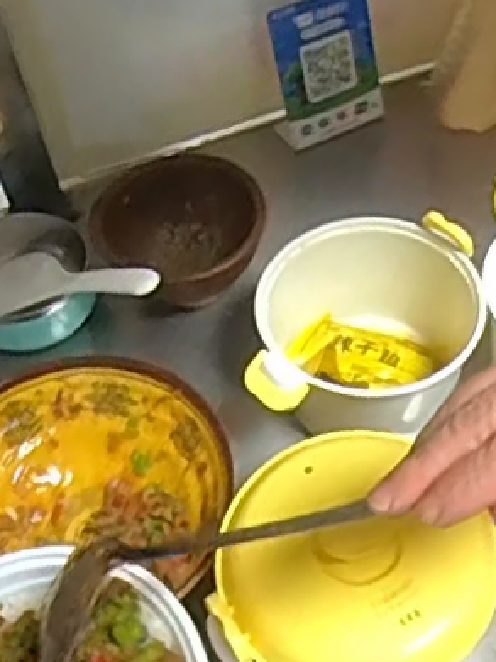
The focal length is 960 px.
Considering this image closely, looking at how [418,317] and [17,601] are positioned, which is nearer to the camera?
[17,601]

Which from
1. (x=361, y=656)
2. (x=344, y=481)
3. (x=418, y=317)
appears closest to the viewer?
(x=361, y=656)

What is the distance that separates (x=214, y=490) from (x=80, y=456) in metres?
0.120

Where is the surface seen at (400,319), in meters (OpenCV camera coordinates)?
(0.133, -0.010, 0.830)

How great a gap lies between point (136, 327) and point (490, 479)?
1.935 ft

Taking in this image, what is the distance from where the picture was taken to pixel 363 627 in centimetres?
55.2

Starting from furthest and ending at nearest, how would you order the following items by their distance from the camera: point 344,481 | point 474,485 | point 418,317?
point 418,317, point 344,481, point 474,485

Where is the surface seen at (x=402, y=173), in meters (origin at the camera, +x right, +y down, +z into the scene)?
(0.169, -0.172, 1.037)

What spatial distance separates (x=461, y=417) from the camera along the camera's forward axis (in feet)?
1.194

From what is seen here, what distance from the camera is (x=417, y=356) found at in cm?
80.4

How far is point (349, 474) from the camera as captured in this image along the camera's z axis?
2.030 feet

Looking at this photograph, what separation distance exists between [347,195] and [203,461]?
43.4cm

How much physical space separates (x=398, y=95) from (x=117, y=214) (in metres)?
0.354

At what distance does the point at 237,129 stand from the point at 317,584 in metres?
0.580

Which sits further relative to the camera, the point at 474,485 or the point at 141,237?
the point at 141,237

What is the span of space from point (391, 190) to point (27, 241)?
39.3 centimetres

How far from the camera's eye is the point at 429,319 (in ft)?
2.698

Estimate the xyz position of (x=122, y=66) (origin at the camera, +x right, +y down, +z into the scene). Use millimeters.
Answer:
(-121, -258, 952)

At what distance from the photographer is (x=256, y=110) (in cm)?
100.5

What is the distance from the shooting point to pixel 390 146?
102.3 cm

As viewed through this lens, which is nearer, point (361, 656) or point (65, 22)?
point (361, 656)

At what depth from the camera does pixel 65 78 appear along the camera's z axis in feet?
3.110

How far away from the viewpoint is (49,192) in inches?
36.74
